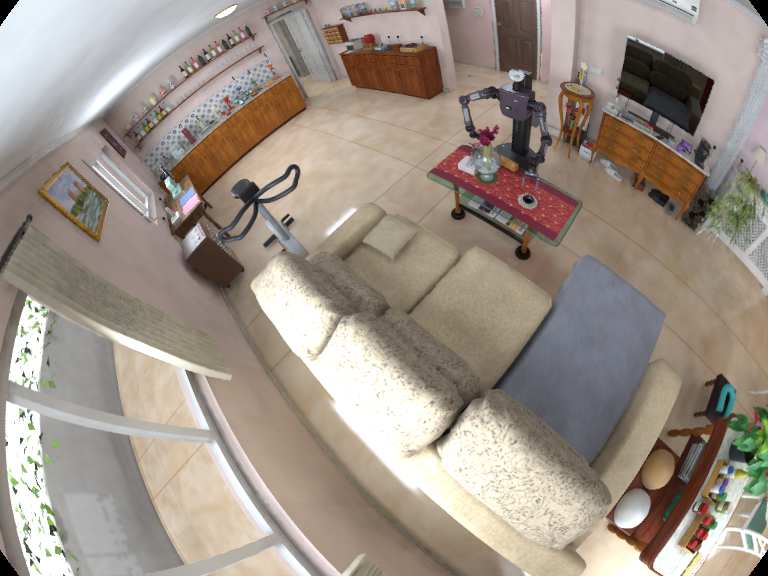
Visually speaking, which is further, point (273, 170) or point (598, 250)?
point (273, 170)

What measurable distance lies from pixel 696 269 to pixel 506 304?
8.308ft

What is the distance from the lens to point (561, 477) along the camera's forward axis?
71.8cm

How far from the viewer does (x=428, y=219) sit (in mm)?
2679

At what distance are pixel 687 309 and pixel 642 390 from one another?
1430mm

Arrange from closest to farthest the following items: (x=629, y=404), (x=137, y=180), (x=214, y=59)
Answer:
(x=629, y=404)
(x=137, y=180)
(x=214, y=59)

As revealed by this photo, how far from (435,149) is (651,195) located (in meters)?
2.766

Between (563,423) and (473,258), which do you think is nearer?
(563,423)

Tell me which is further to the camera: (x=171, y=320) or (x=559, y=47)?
(x=559, y=47)

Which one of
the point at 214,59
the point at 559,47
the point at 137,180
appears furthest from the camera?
the point at 214,59

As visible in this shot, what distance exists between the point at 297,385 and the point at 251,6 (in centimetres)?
628.1

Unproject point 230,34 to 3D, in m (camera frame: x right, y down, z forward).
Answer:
(-2.795, -4.615, 3.041)

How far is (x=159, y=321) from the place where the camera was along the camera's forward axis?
1.207 m

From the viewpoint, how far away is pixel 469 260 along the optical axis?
1849 millimetres

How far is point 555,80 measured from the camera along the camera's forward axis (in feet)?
7.144

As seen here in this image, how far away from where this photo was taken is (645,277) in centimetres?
180.2

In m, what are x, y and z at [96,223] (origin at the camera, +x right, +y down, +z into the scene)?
(-2.035, -0.457, 1.192)

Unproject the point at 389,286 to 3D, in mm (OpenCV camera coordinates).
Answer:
(37, -10, 1910)

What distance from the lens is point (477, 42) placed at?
3.663 m

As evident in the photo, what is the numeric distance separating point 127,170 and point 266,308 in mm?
3628

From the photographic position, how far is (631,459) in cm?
89.0

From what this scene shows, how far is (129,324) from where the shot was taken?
0.942 m

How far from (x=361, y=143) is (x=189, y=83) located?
3.573 metres
